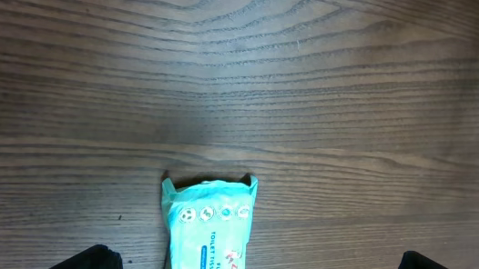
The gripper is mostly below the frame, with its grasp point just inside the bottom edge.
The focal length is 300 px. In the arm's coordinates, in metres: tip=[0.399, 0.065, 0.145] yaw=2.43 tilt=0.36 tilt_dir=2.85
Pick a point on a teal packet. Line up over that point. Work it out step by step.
Teal packet: at (207, 208)
Where the gripper would land: (192, 144)
Error right in the picture: about 0.006 m
Error up in the picture: about -0.047 m
Picture right, in the arm's axes = (cos(yaw), sin(yaw)) = (cos(2.43), sin(2.43)) = (-0.757, 0.653)
Picture up, in the arm's axes = (-sin(yaw), cos(yaw)) = (-0.653, -0.757)
Move = error right * picture right + error up * picture up = 0.006 * (-0.757, 0.653) + (-0.047) * (-0.653, -0.757) = (0.026, 0.039) m
New position = tip + move = (0.399, 0.065) + (0.026, 0.039) = (0.425, 0.104) m
Distance to move = sqrt(0.026^2 + 0.039^2) = 0.047 m
Lined up before the move (within 0.02 m)? 0.047 >= 0.02, so no
